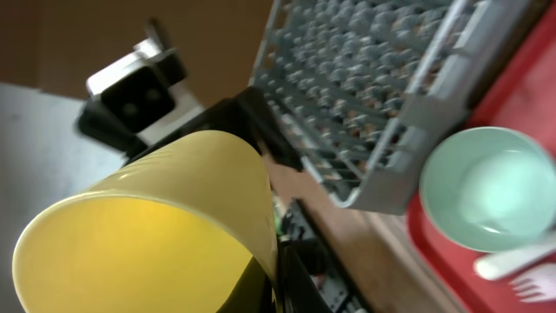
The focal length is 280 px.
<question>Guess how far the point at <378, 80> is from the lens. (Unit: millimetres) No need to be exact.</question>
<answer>442</answer>
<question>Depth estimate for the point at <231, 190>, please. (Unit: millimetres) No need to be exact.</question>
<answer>93</answer>
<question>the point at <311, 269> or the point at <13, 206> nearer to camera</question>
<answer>point at <311, 269></answer>
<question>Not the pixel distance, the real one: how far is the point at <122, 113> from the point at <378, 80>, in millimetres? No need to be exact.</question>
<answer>377</answer>
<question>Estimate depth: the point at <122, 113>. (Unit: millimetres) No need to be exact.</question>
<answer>189</answer>
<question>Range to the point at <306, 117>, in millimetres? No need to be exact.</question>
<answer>592</answer>
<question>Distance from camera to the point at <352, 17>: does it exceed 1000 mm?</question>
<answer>no</answer>
